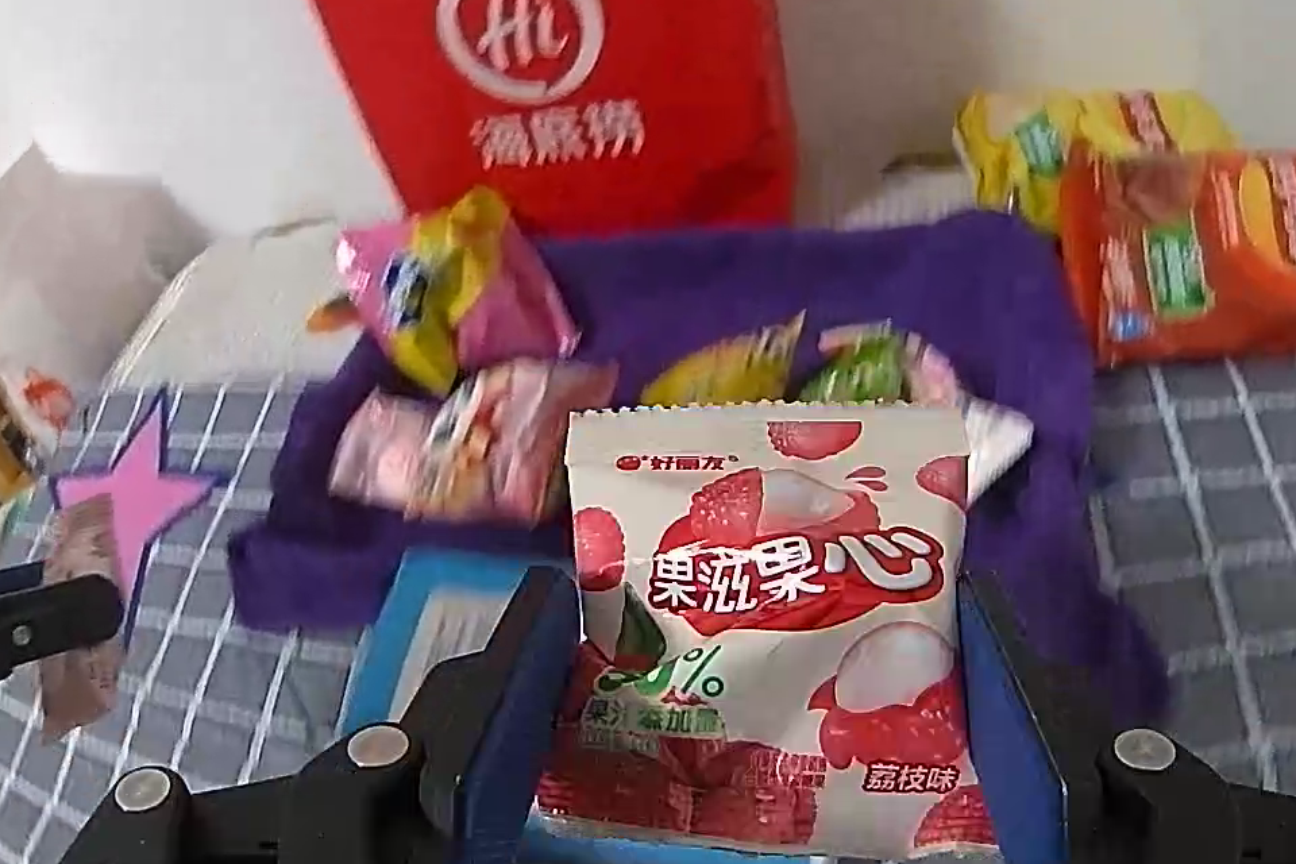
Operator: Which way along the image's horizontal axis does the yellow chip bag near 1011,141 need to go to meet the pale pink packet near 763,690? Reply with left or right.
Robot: left
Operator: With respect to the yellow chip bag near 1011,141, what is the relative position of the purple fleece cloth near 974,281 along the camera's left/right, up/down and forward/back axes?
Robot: left: 35 mm, down: 81 mm, back: 41 mm
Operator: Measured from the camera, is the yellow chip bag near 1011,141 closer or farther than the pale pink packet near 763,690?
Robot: farther
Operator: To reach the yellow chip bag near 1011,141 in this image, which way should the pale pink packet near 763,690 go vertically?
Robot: up
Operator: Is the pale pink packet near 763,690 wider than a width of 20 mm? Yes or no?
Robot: yes
